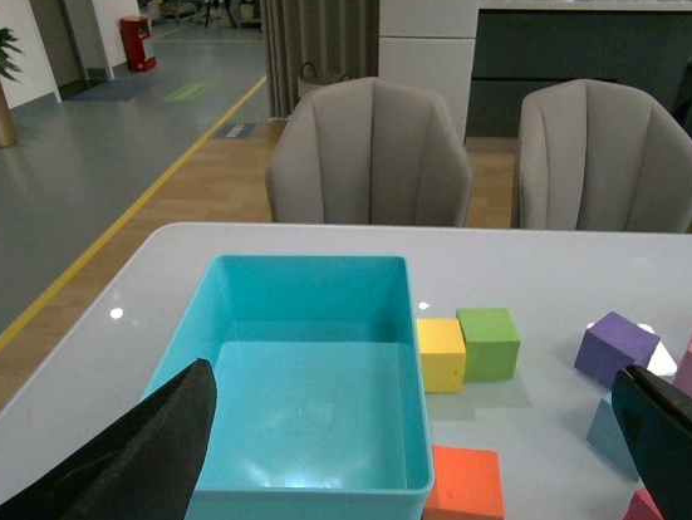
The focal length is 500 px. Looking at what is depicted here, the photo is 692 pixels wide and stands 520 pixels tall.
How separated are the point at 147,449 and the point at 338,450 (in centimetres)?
44.6

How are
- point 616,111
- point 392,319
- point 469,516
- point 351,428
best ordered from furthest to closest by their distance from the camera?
point 616,111 > point 392,319 > point 351,428 > point 469,516

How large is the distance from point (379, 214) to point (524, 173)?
29.6 centimetres

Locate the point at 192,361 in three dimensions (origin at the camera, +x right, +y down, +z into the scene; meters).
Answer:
(-0.159, 0.105, 0.524)

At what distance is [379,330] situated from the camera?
2.116ft

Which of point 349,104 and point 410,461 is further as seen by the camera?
point 349,104

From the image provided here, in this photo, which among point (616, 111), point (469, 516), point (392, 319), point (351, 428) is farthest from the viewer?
point (616, 111)

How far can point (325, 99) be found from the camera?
39.02 inches

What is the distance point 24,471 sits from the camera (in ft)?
1.602

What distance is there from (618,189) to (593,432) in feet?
2.180

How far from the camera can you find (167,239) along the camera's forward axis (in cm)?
91.2

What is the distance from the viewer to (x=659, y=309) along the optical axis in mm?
696

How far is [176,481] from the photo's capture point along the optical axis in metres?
0.085

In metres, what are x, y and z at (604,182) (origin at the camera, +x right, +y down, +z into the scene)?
(0.520, -0.155, 0.987)

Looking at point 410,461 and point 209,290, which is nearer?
point 410,461

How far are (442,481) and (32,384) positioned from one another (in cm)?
48.6

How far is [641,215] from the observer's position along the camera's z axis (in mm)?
996

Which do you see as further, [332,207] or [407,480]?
[332,207]

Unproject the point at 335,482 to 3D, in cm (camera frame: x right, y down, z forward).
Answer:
(-0.9, 20.7, 45.9)

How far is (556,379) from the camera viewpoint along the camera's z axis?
573 millimetres

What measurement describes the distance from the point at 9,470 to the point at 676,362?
74.7 cm

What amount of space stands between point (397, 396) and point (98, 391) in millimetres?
342

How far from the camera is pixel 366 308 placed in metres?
0.644
